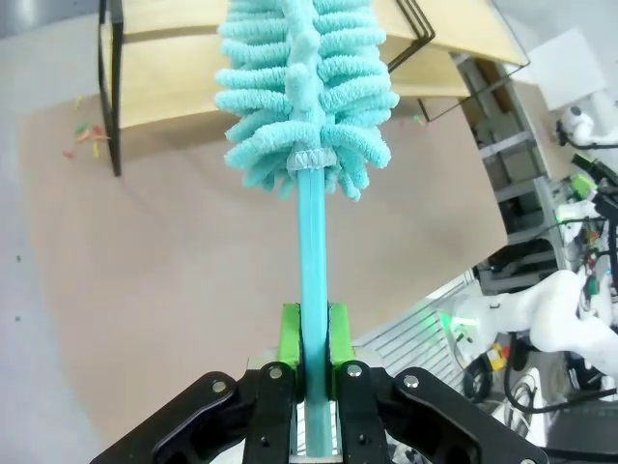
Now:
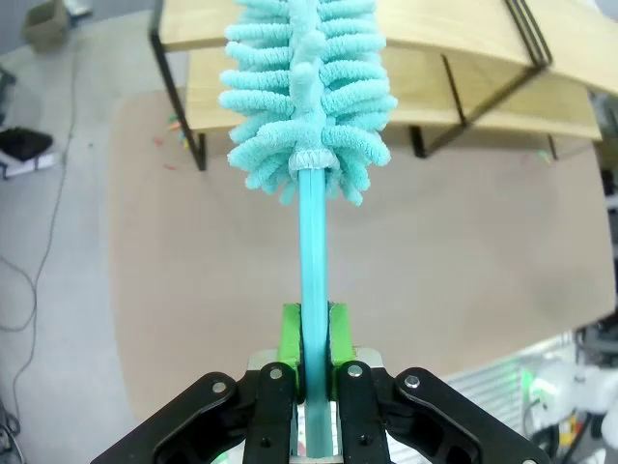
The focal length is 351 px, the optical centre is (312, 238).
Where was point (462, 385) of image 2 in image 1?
[389, 336]
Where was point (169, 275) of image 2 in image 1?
[103, 286]
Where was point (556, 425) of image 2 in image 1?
[485, 355]
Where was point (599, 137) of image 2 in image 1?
[469, 97]
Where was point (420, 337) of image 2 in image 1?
[347, 295]
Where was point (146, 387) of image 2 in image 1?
[107, 410]
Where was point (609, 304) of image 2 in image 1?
[502, 238]
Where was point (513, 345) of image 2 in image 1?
[428, 287]
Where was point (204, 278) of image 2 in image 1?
[139, 282]
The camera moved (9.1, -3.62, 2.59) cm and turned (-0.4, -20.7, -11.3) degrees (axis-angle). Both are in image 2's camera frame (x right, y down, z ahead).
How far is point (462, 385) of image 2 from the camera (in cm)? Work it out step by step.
Same point in image 1: (389, 336)
Lens distortion: too large to triangulate
Depth ≈ 75.6 cm
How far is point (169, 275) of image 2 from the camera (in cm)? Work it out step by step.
Same point in image 1: (103, 286)
Lens distortion: too large to triangulate
Depth ≈ 55.0 cm
